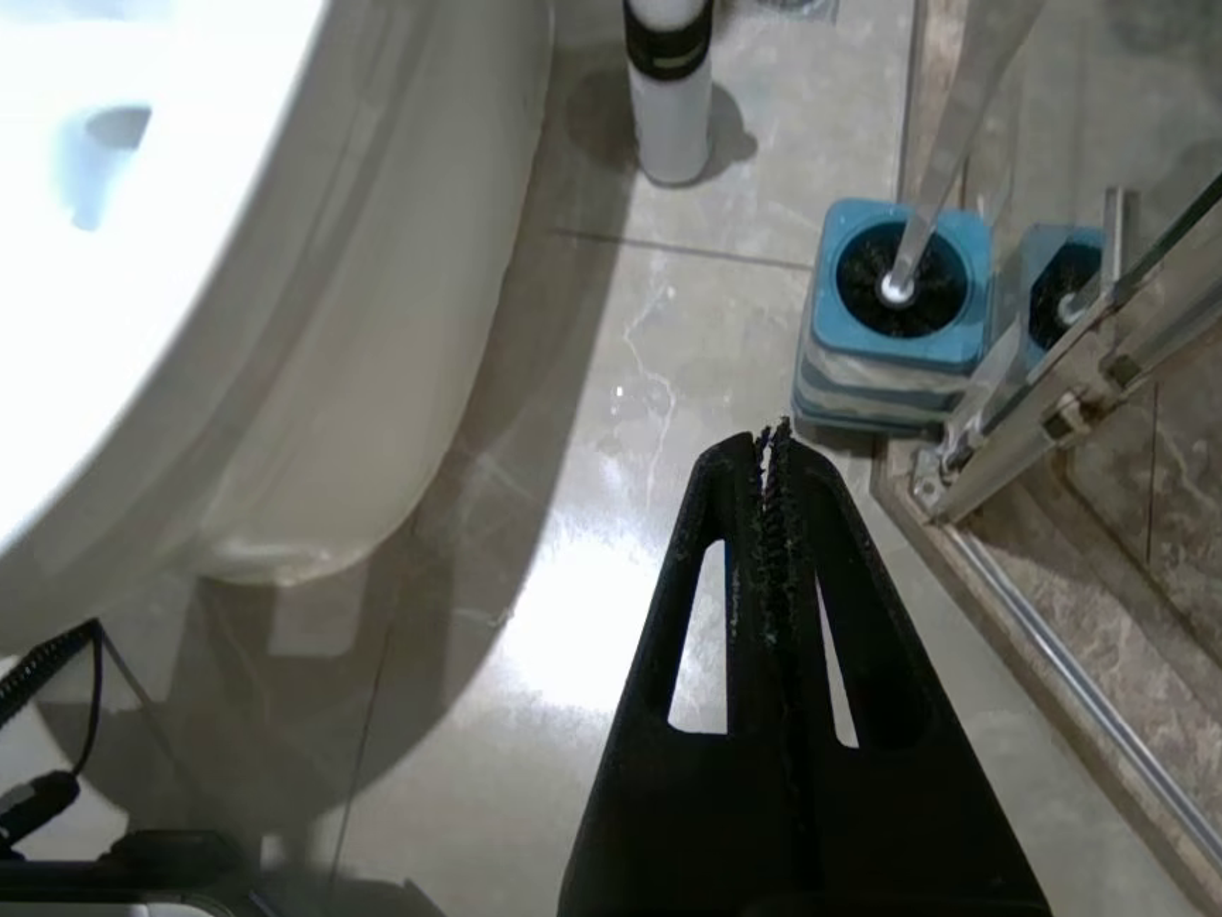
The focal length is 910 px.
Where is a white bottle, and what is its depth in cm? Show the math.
Location: (657, 61)
Opposite edges: (630, 92), (709, 92)
Apparent size = 709 - 630 = 79 px
Real size ≈ 5.7 cm
Depth = focal length × real size / apparent size = 910 × 5.7 / 79 = 65.7 cm
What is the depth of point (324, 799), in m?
0.649
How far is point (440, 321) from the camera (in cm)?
65.0
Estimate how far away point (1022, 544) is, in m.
0.625
